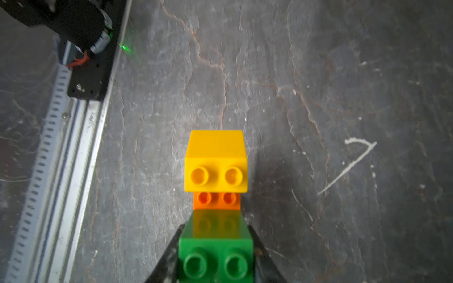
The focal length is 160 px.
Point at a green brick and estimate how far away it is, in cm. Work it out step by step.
Location: (216, 242)
Endpoints: (179, 246), (253, 246)
Size in pixels = 253 − 179 = 74 px
True size ≈ 3.2 cm
Distance = focal length × true size / size in pixels = 160 × 3.2 / 74 = 6.9 cm
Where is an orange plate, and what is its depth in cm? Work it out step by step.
Location: (206, 201)
Endpoints: (193, 201), (240, 201)
Size in pixels = 240 − 193 = 47 px
True size ≈ 2.9 cm
Distance = focal length × true size / size in pixels = 160 × 2.9 / 47 = 9.9 cm
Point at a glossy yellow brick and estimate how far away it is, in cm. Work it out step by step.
Location: (216, 155)
Endpoints: (185, 161), (247, 161)
Size in pixels = 247 − 185 = 62 px
True size ≈ 3.2 cm
Distance = focal length × true size / size in pixels = 160 × 3.2 / 62 = 8.3 cm
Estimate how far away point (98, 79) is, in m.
0.237
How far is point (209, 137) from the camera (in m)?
0.100
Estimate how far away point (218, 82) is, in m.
0.197
